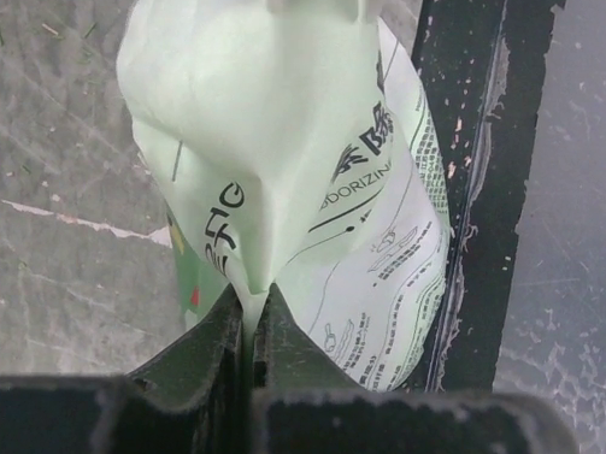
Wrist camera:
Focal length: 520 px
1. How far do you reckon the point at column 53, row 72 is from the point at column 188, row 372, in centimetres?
As the crow flies, the point at column 53, row 72 to the point at column 188, row 372 is 24.1 centimetres.
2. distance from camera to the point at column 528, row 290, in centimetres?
Measured from the camera, the point at column 528, row 290 is 40.3 centimetres away.
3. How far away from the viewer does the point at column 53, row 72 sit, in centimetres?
The range from the camera to the point at column 53, row 72 is 26.7 centimetres.
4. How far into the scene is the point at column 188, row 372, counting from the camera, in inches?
From the lens, the point at column 188, row 372 is about 3.2 inches away.
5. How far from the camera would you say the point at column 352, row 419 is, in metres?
From the lens, the point at column 352, row 419 is about 0.033 metres away.
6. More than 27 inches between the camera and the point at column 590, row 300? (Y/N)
N
